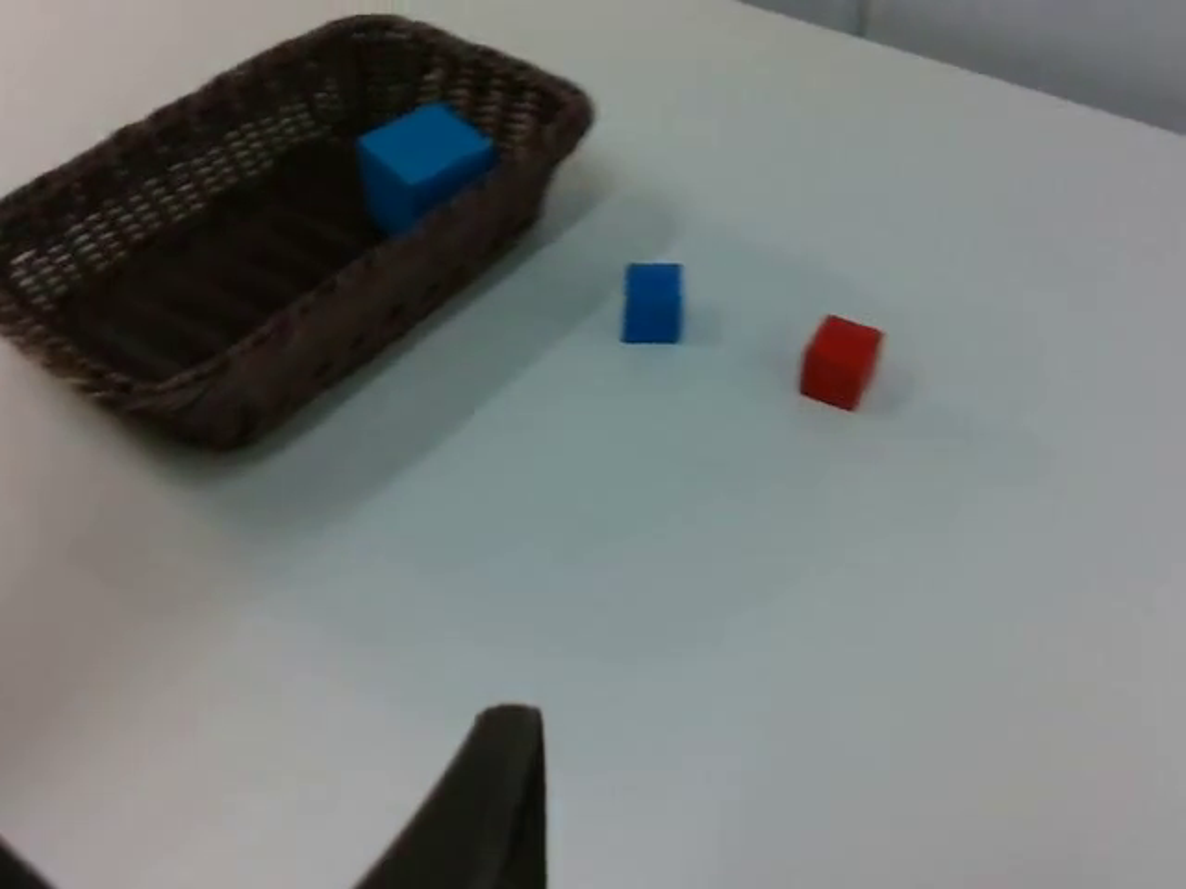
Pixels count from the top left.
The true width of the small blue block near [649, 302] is 0.028 m.
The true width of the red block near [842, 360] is 0.033 m.
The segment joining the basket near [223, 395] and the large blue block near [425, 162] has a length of 0.169 m.
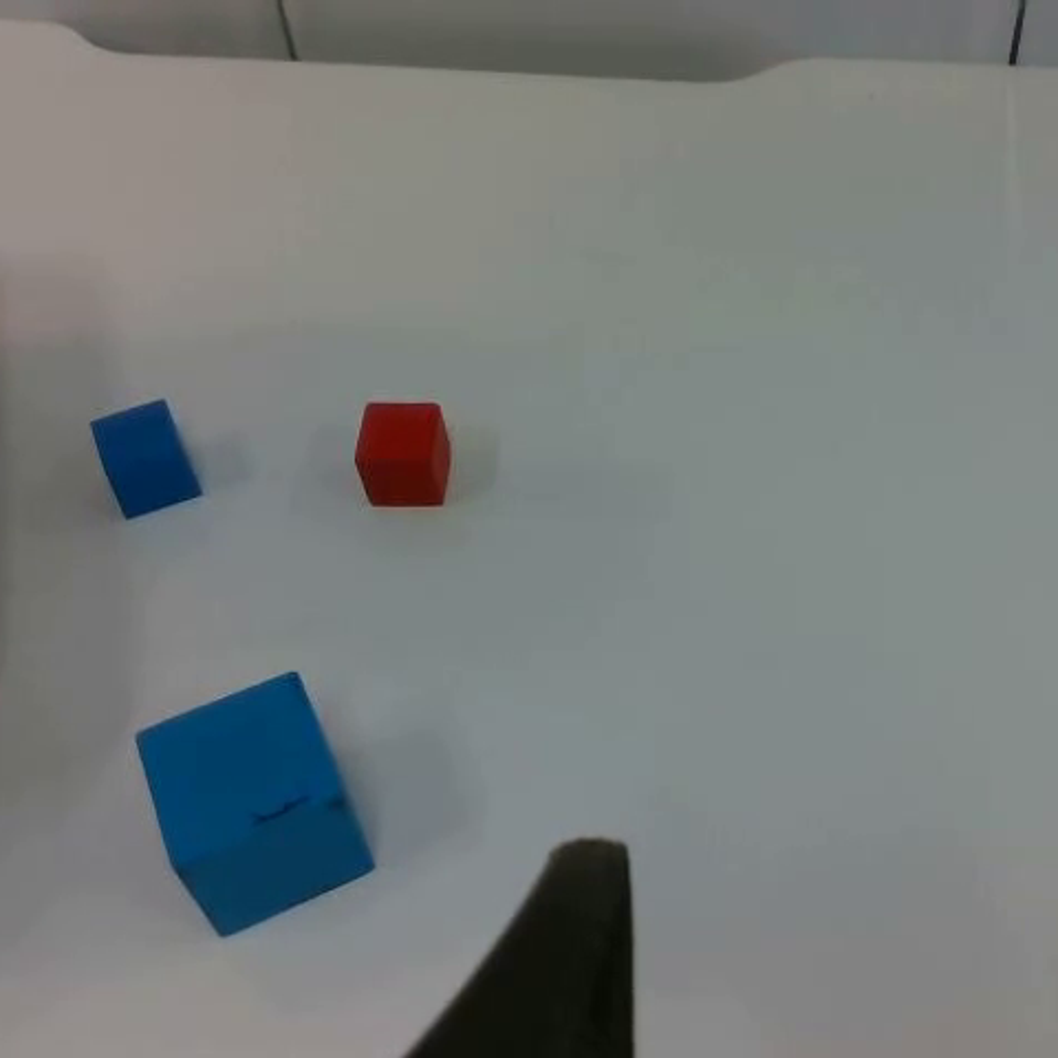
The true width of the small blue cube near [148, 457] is 0.030 m.
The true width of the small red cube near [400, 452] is 0.036 m.
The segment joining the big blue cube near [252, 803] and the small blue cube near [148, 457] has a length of 0.180 m.
